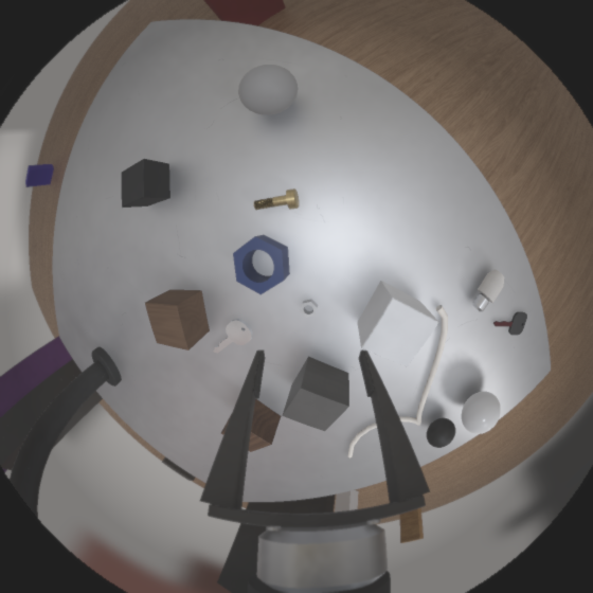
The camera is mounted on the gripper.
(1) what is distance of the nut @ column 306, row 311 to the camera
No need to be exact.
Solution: That's 177mm.
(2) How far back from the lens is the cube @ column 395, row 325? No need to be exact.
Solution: I'd estimate 127mm.
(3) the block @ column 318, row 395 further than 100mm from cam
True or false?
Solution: true
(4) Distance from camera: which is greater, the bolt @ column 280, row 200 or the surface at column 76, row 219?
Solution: That would be the surface at column 76, row 219.
